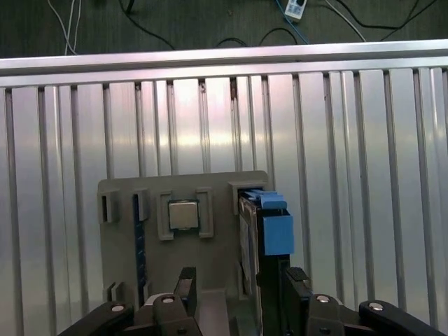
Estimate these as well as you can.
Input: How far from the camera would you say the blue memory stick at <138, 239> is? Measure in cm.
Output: 31.7
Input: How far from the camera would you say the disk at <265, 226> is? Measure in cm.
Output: 18.7
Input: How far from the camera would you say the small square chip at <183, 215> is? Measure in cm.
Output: 32.5
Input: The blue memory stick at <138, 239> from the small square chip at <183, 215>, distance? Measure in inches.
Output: 2.3
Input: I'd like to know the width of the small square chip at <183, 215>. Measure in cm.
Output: 3.3
